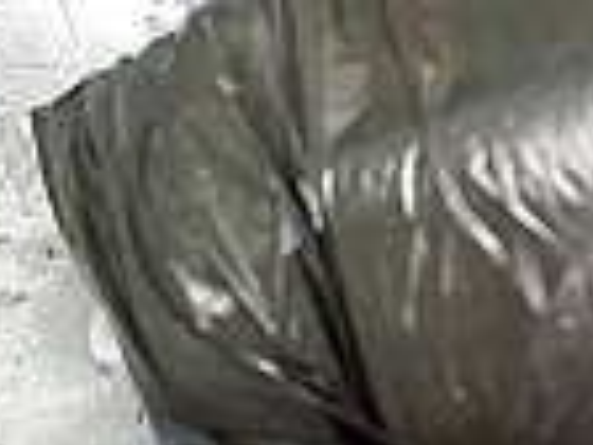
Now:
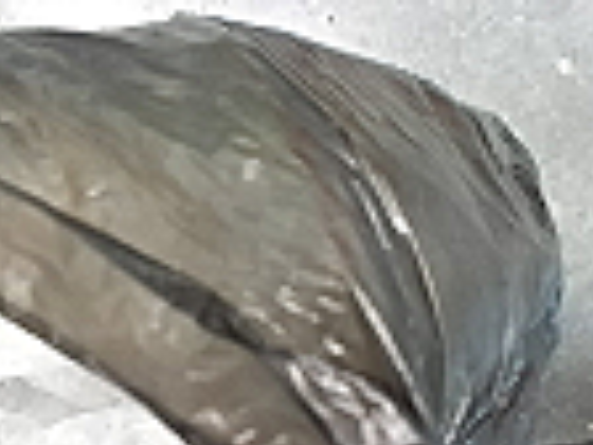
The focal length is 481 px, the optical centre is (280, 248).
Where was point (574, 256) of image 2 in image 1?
out of view
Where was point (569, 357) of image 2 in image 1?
out of view
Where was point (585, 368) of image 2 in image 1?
out of view
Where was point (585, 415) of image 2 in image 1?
out of view
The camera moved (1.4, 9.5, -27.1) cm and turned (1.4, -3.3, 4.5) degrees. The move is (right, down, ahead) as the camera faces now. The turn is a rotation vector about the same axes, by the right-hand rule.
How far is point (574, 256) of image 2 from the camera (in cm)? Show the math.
Same point in image 1: out of view, so can't triangulate
Depth by eye ≈ 57.4 cm
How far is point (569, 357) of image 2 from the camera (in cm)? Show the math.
Same point in image 1: out of view, so can't triangulate
Depth by eye ≈ 57.1 cm
